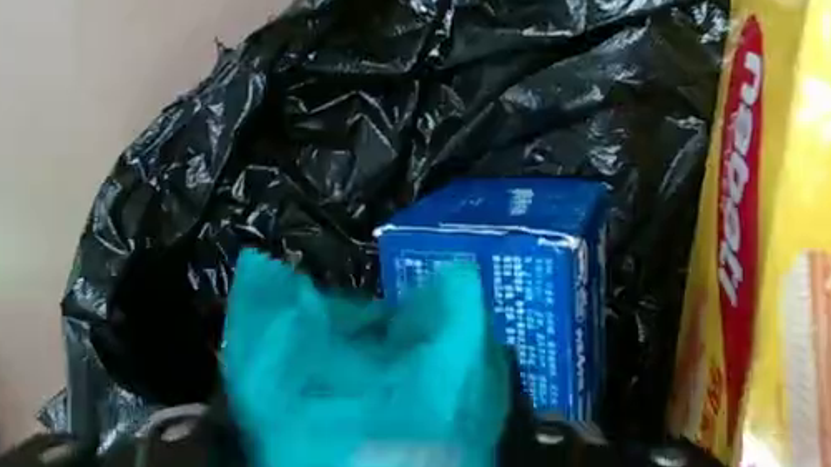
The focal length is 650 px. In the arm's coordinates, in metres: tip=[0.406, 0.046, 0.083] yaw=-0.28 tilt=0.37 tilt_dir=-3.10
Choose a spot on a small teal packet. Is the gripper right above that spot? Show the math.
Small teal packet: pixel (356, 398)
Going straight down, the gripper lands at: (382, 372)
Offset right in the picture ≈ 0.012 m, after correcting for the viewing angle (in raw pixels, the point is left of the landing spot)
Offset up in the picture ≈ 0.018 m, after correcting for the viewing angle (in raw pixels, the point is below the landing spot)
Picture right, in the arm's axes = (cos(yaw), sin(yaw)) = (cos(-0.28), sin(-0.28)) = (0.961, -0.276)
Picture up, in the arm's axes = (-sin(yaw), cos(yaw)) = (0.276, 0.961)
Move = offset right × picture right + offset up × picture up = 0.012 × (0.961, -0.276) + 0.018 × (0.276, 0.961) = (0.017, 0.014) m
Goal = tip + move = (0.406, 0.046) + (0.017, 0.014) = (0.423, 0.060) m
Length of the move = √(0.017² + 0.014²) = 0.022 m
Lined up (within 0.02 m)? 0.022 ≥ 0.02, so no
